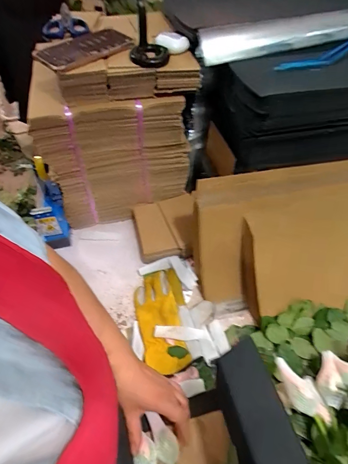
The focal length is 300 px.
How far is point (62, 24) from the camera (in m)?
0.581
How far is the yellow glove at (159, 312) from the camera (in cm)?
58.6
